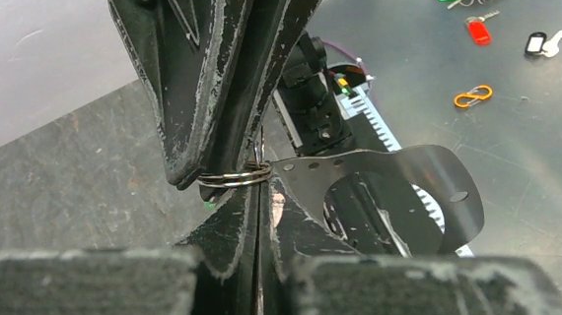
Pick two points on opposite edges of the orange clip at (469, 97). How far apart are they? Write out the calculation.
Real size: about 5.6 cm
Edges: (453, 104), (492, 89)
Size in the image = sqrt((492 - 453)^2 + (104 - 89)^2) = 42 px
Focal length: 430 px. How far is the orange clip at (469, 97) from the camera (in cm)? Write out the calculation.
Distance from the camera = focal length * real size / size in the image = 430 * 5.6 / 42 = 57.3 cm
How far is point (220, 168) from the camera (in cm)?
12.0
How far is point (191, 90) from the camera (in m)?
0.12
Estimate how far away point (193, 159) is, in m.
0.11
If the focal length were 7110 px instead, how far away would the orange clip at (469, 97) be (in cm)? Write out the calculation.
Distance from the camera = focal length * real size / size in the image = 7110 * 5.6 / 42 = 948.0 cm
